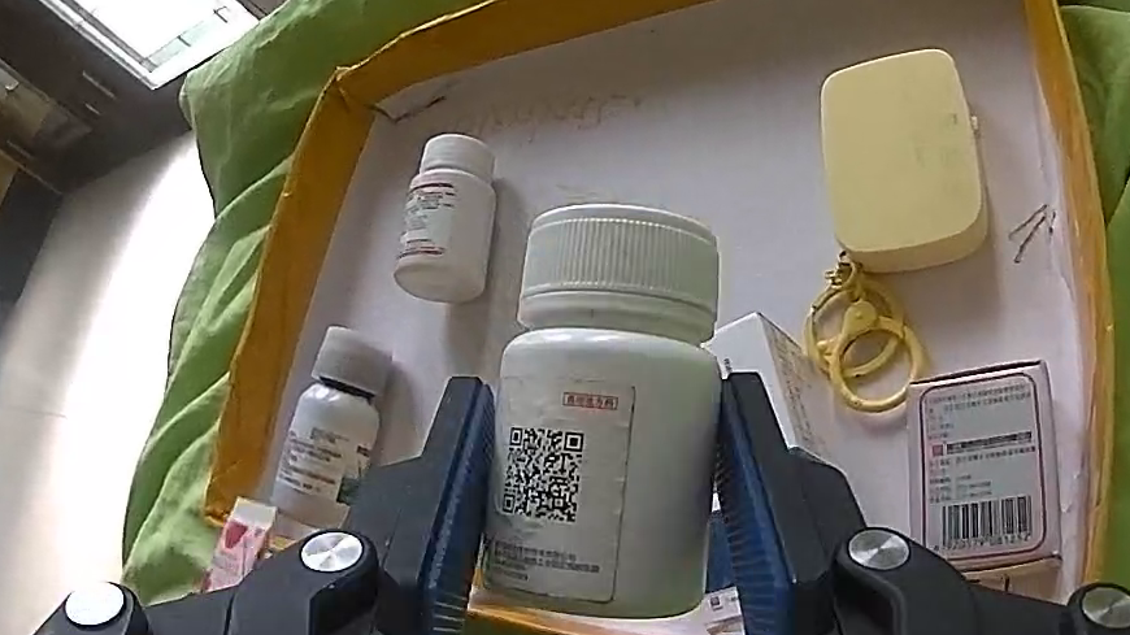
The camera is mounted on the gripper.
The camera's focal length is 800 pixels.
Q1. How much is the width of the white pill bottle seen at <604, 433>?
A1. 3.0 centimeters

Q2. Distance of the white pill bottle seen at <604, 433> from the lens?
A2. 10.1 centimeters

